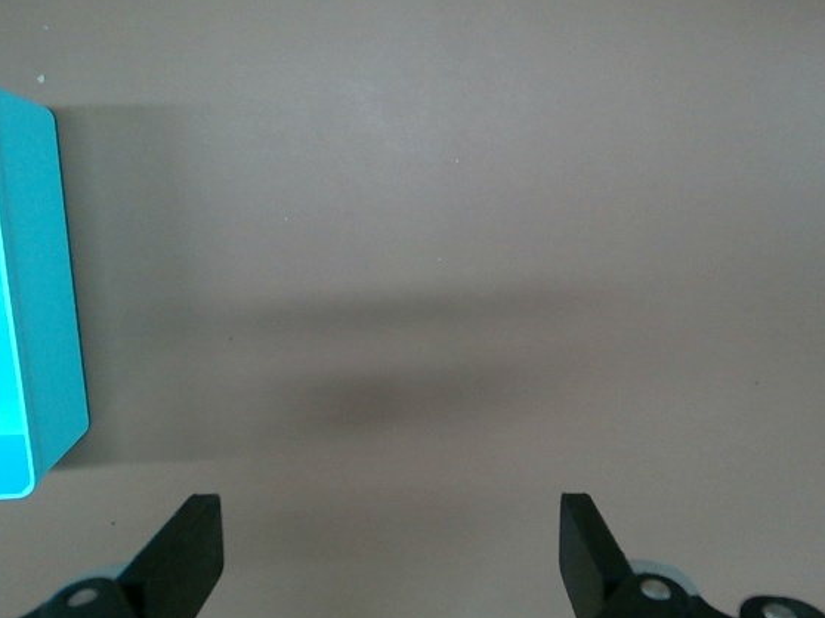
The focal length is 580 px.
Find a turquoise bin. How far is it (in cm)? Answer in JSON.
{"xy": [2, 368], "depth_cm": 53.4}
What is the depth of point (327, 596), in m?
0.598
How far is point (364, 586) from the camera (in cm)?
59.8
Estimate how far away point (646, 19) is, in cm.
51.0
